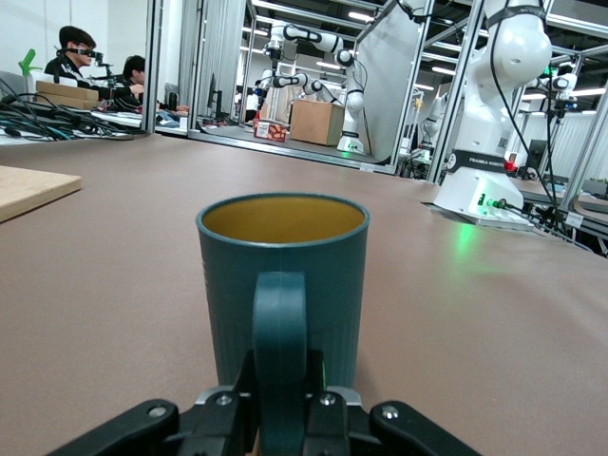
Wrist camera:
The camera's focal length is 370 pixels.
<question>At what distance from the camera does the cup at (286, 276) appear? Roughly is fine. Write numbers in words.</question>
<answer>thirteen centimetres</answer>
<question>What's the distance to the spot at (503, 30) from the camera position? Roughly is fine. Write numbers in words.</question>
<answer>seventy centimetres</answer>
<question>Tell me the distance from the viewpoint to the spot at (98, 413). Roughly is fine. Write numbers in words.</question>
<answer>sixteen centimetres</answer>
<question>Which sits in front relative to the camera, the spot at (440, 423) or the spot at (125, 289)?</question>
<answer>the spot at (440, 423)</answer>
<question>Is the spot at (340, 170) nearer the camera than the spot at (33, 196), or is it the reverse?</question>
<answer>the spot at (33, 196)</answer>
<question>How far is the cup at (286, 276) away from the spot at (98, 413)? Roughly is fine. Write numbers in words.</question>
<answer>eleven centimetres</answer>
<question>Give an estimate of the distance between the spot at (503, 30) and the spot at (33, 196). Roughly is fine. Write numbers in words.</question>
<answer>eighty-two centimetres</answer>
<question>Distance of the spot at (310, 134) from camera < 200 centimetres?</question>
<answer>no</answer>
